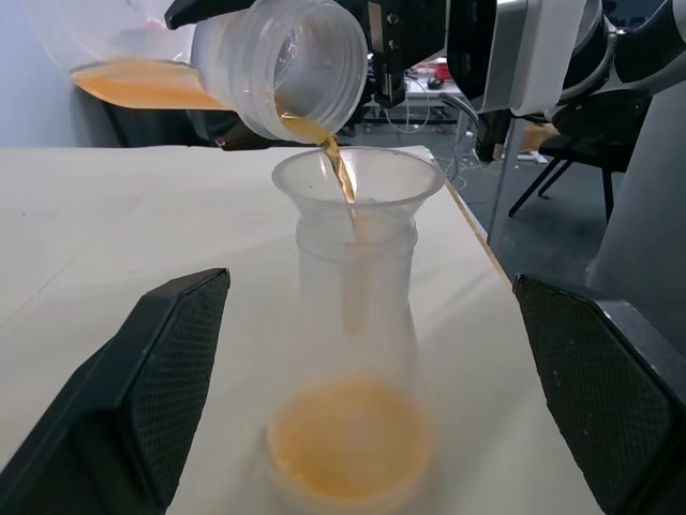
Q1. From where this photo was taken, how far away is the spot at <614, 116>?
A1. I'd say 312 mm.

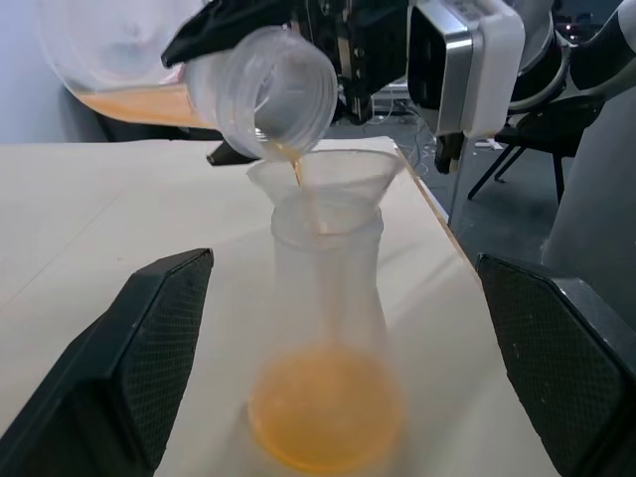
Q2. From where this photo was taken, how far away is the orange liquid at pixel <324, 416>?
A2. I'd say 202 mm.

